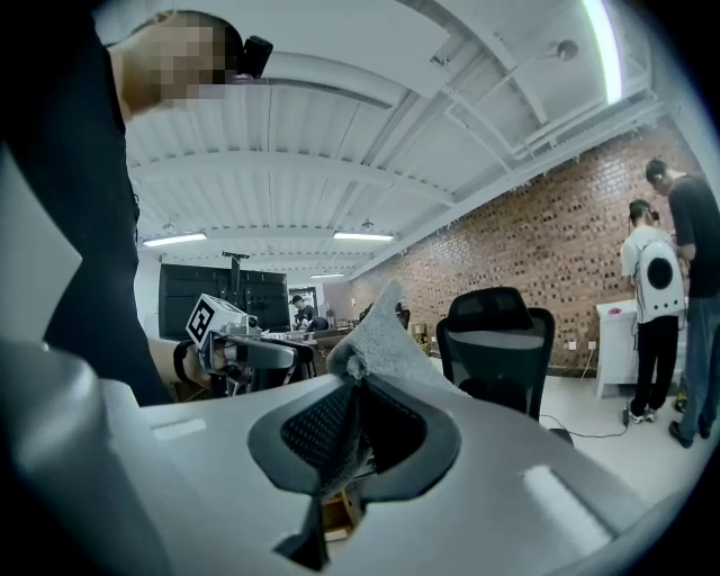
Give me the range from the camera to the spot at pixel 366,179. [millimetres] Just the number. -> 1828
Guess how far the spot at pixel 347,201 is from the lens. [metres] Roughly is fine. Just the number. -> 2.46
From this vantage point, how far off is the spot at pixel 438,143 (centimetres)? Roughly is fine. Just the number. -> 148
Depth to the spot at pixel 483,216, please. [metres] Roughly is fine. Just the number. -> 2.10
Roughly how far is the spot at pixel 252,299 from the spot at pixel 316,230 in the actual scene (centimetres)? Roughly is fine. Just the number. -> 213
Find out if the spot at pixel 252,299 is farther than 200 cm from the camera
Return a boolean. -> False
